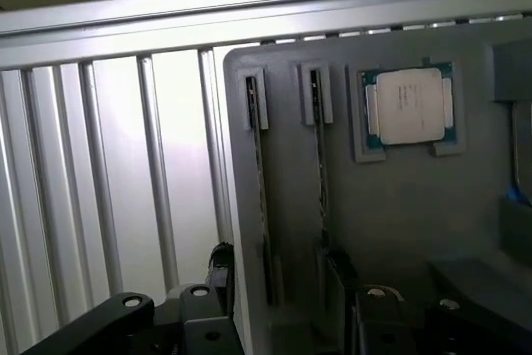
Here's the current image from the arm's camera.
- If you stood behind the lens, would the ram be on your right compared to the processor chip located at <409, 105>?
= no
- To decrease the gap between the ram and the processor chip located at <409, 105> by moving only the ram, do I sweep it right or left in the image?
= right
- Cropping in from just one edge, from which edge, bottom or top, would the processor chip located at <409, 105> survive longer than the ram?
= bottom
